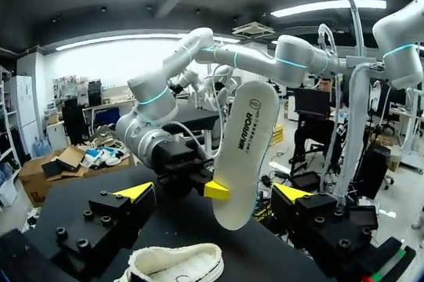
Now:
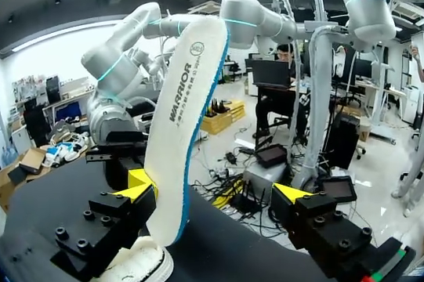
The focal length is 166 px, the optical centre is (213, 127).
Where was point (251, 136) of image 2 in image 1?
[287, 161]
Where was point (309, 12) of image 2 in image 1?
[349, 36]
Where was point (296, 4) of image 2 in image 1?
[336, 27]
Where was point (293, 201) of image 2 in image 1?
on the gripper
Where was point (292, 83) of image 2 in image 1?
[331, 113]
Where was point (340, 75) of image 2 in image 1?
[375, 109]
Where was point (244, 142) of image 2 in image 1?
[280, 166]
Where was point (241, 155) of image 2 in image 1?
[276, 179]
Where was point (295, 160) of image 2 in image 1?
[326, 187]
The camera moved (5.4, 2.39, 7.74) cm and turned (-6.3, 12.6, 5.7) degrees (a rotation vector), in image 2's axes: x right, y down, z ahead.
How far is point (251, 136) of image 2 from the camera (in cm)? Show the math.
Match in image 1: (287, 161)
Lens distortion: too large to triangulate
Depth ≈ 221.3 cm
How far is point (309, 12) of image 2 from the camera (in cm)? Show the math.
Match in image 1: (349, 36)
Lens distortion: too large to triangulate
Depth ≈ 343.0 cm
